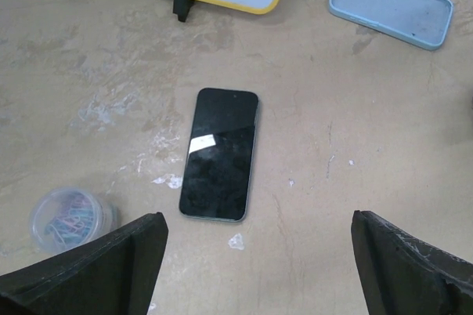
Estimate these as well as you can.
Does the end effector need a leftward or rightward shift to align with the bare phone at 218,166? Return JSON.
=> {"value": "left"}
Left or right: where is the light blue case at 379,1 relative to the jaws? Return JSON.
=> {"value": "right"}
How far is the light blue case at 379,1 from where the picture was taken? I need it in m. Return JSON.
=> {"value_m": 0.430}
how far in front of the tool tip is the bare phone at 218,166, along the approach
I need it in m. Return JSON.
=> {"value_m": 0.157}
